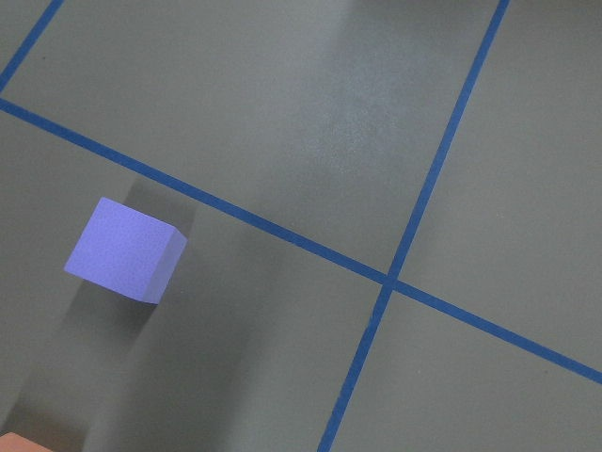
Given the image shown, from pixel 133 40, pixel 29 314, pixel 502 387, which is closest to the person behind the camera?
pixel 29 314

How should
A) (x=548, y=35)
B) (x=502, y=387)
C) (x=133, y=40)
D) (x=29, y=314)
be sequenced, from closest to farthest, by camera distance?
1. (x=29, y=314)
2. (x=502, y=387)
3. (x=133, y=40)
4. (x=548, y=35)

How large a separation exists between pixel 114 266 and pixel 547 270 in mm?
385

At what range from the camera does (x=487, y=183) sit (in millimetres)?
425

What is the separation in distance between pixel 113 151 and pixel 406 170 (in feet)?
0.90

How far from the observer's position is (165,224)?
32.9cm

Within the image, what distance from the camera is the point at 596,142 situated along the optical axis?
0.44 meters

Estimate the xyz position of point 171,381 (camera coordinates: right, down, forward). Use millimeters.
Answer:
(-109, 132, 364)

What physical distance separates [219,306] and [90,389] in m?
0.12

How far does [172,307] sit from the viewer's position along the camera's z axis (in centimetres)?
37.5

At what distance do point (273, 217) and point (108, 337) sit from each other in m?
0.17

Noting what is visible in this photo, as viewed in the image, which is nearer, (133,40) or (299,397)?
(299,397)

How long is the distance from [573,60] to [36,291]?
1.874ft

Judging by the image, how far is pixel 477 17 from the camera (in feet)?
1.50

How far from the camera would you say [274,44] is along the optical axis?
43.0cm

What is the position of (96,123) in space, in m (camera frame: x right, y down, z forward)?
(-0.188, -0.092, 0.398)

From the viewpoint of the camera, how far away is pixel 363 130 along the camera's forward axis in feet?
1.39

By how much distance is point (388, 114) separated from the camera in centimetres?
42.8

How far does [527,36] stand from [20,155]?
51.6 cm

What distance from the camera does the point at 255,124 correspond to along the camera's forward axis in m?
0.41

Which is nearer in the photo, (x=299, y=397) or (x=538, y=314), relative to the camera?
(x=299, y=397)

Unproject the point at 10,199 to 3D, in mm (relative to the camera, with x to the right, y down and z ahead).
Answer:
(-254, -22, 378)

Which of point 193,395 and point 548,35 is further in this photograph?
point 548,35
